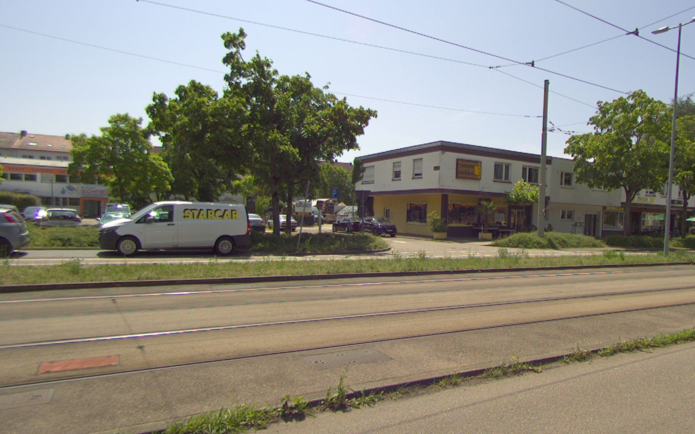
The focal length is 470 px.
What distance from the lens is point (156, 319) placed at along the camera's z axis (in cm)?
696

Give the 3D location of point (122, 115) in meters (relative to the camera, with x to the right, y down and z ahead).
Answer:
(-18.77, -8.21, 41.55)

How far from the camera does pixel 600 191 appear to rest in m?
42.5

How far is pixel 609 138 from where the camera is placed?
3145cm

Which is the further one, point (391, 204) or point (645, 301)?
point (391, 204)

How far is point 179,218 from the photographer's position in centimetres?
1751

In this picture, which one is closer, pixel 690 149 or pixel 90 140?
pixel 690 149

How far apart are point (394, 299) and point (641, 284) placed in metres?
7.28

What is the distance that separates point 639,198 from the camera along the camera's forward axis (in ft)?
149

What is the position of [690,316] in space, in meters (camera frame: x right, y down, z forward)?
(5.94, 1.65, 7.52)

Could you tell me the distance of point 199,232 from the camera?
17.7m

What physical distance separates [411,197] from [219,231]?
25.1 metres

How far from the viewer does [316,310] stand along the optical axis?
7723mm

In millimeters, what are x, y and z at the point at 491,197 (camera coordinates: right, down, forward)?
(12410, -1612, 39223)

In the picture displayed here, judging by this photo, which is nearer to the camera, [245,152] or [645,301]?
[645,301]

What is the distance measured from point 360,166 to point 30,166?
171 feet

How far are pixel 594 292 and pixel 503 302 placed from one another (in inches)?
111

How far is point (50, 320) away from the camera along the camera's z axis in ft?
22.8

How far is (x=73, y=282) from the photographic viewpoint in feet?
30.6

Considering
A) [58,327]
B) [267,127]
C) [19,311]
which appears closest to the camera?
[58,327]

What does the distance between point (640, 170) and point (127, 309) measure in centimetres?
3588

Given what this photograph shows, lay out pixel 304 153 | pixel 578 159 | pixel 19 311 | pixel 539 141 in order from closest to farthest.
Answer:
pixel 19 311 → pixel 304 153 → pixel 539 141 → pixel 578 159

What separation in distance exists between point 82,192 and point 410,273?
73013 mm
